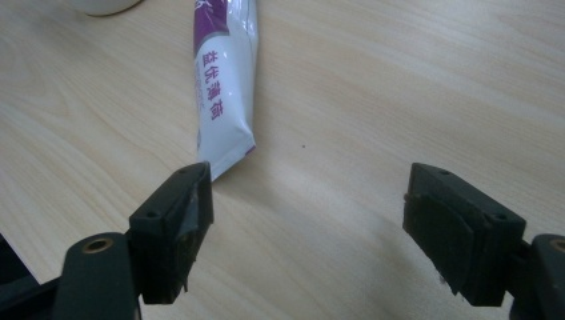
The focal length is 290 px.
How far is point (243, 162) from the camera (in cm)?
14.7
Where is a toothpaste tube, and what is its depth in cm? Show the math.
Location: (224, 16)
Opposite edges: (196, 90), (252, 90)
Span in pixels = 252 − 196 = 56 px
Actual span ≈ 2.8 cm
Depth = focal length × actual span ÷ span in pixels = 290 × 2.8 ÷ 56 = 14.5 cm
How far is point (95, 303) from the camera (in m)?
0.048
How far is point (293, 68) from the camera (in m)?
0.171
